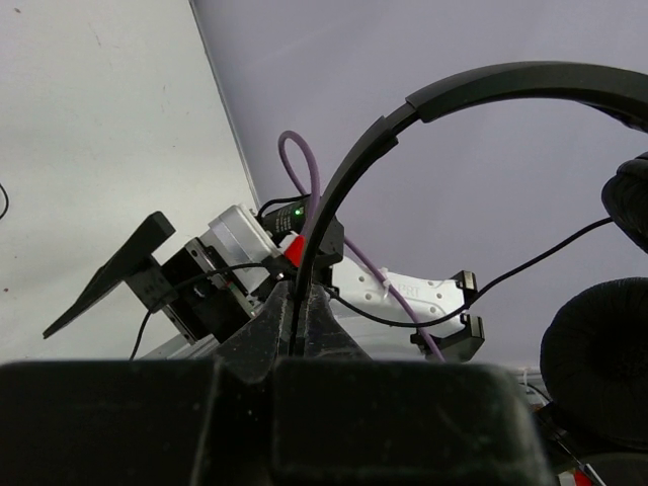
(1) what is distance of the earcup at (597, 365) to the camera
Tell me briefly.
Solution: Close to 153 millimeters.
(2) Depth to point (319, 46), please. Tell me briefly.
Solution: Roughly 822 millimeters.
(3) Which of the two, the headband at (349, 182) or point (522, 19), is further from the camera? Answer in a sentence.
Solution: Point (522, 19) is the more distant one.
(4) The headband at (349, 182) and the earcup at (597, 365): distance? Answer in a sentence.
Solution: It comes to 126 millimeters.
(5) Find the distance between point (568, 434) and the camera. Tell me briefly.
Solution: Somewhere near 159 millimeters.
(6) From where this photo was taken, how far away is point (93, 29)? Answer in a sentence.
Solution: Its depth is about 600 millimeters.
